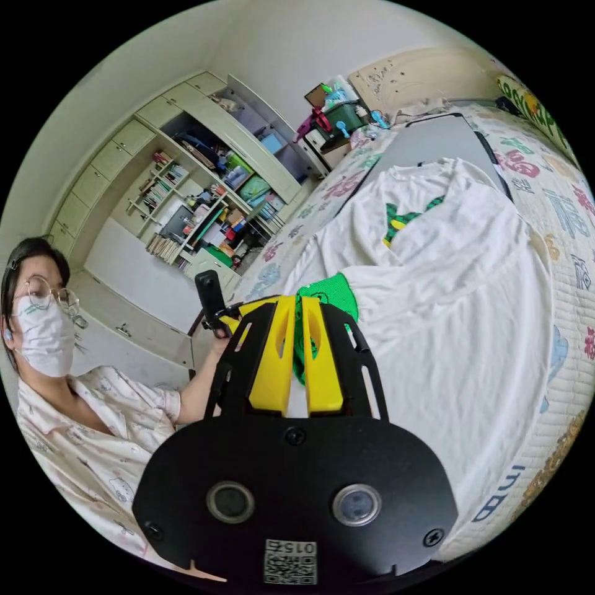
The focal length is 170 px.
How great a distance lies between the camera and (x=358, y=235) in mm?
579

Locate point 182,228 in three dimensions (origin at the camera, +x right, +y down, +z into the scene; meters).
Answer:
(-2.159, -1.421, 2.669)

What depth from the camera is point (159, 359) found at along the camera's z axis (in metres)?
2.272

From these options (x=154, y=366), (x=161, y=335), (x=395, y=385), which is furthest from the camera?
(x=161, y=335)

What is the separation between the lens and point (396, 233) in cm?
46.8

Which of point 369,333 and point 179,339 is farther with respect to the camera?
point 179,339

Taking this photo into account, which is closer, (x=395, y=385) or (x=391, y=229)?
(x=395, y=385)

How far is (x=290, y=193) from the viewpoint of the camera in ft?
10.214

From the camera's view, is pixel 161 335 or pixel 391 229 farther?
pixel 161 335

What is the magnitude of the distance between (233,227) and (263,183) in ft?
3.373

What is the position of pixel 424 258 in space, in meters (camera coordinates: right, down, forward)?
(0.314, -0.115, 0.359)

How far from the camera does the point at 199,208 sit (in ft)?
8.256

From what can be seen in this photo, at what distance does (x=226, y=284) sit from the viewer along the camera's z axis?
321.0 cm

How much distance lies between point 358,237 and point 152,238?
3.330m

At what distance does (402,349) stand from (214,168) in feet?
11.859

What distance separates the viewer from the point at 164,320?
3.254 meters

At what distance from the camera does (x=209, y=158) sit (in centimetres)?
216.6

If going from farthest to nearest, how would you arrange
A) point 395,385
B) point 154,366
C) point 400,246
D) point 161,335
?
point 161,335, point 154,366, point 400,246, point 395,385

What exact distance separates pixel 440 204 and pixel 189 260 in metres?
3.353

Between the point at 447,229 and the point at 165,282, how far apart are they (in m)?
4.215

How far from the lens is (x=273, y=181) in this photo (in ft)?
9.295

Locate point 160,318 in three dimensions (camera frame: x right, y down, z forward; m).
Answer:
(-3.079, 0.321, 3.183)
